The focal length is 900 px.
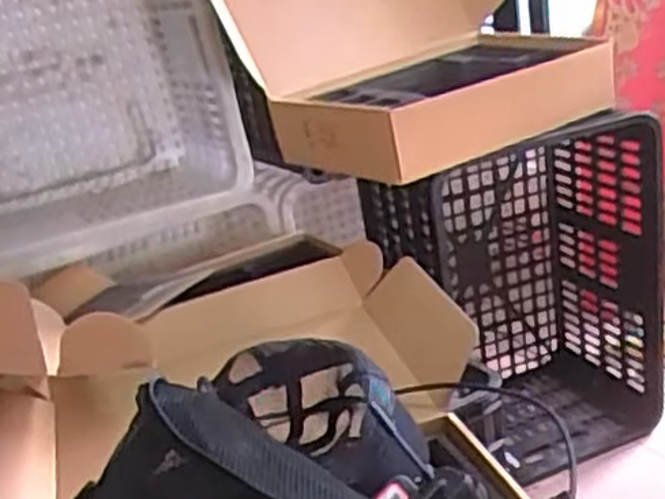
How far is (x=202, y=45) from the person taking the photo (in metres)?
1.177

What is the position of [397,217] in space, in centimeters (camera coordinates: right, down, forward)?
(8.9, -3.9, 116.7)

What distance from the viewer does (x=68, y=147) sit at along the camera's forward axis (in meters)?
1.340

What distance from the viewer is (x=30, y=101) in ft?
4.207

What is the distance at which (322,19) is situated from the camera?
4.261 ft

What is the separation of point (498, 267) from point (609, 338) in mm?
204

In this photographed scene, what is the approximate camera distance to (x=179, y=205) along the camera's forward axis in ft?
3.883

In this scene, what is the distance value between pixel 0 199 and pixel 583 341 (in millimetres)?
867

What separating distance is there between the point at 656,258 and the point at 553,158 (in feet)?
0.678

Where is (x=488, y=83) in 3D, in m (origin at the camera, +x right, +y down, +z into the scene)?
(0.178, -0.181, 1.006)

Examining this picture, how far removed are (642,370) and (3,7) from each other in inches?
39.54

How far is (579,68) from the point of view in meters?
1.053

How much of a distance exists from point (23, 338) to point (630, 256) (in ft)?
2.813

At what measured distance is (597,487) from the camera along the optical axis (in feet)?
3.823

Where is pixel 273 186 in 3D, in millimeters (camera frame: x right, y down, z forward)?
(-78, -87, 1335)

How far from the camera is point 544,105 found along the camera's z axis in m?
1.048

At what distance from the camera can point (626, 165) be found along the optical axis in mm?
1198
